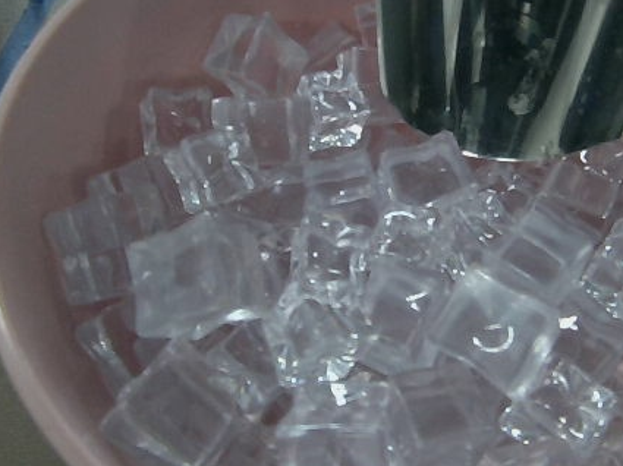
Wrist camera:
* **width of the ice near <251, 56>:** 1.2 inches
* **the ice near <251, 56> camera range:** 8.3 inches
